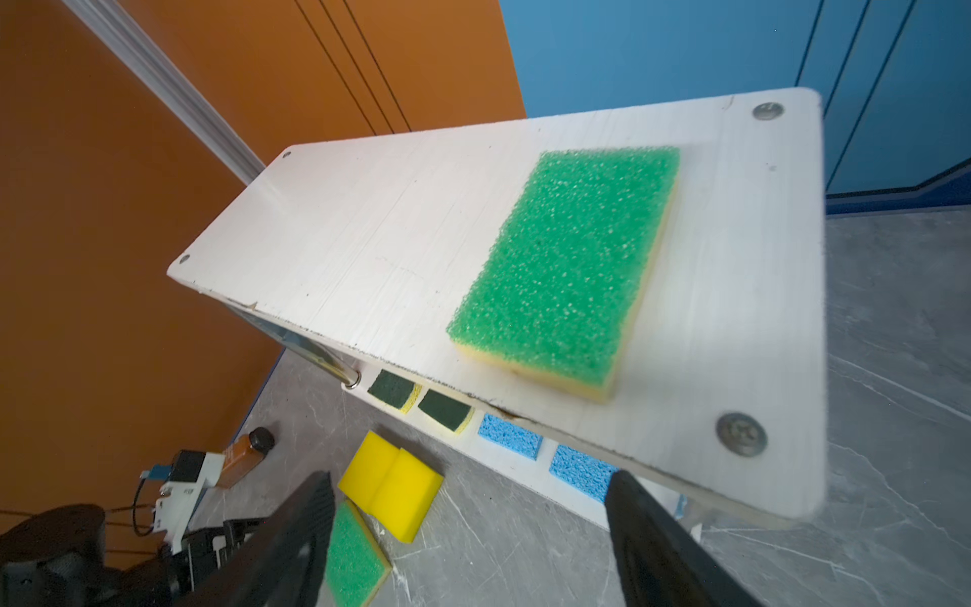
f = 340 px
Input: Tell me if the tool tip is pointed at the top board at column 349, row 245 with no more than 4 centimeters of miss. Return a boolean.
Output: false
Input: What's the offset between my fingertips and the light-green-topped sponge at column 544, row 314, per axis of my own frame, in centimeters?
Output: 2.8 centimeters to the right, 2.2 centimeters up and 5.2 centimeters forward
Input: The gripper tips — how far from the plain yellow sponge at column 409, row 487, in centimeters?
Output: 42.7 centimeters
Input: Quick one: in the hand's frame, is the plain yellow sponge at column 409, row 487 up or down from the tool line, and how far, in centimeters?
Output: 34.1 centimeters down
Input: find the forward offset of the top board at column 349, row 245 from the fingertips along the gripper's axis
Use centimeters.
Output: 17.9 centimeters
